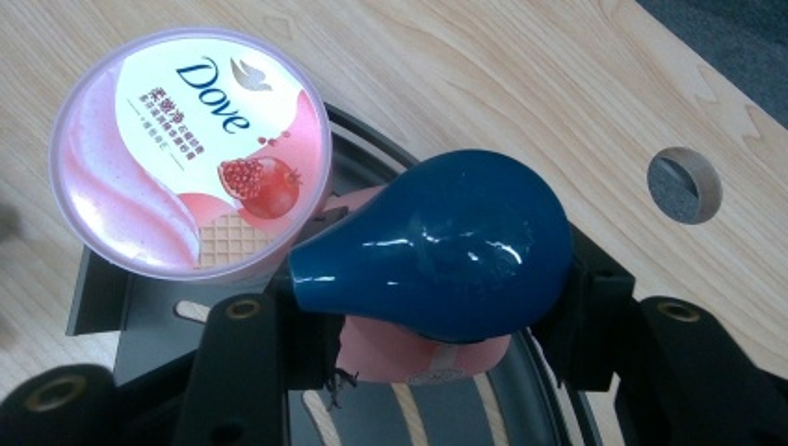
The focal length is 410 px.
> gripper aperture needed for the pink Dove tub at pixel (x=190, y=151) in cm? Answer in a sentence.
The estimated width of the pink Dove tub at pixel (x=190, y=151) is 9.4cm.
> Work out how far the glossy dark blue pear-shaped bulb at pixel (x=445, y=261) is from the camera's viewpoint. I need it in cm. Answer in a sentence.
From where the picture was taken, the glossy dark blue pear-shaped bulb at pixel (x=445, y=261) is about 7.1cm away.
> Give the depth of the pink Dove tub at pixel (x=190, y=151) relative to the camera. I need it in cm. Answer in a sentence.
The pink Dove tub at pixel (x=190, y=151) is at a depth of 14.2cm.
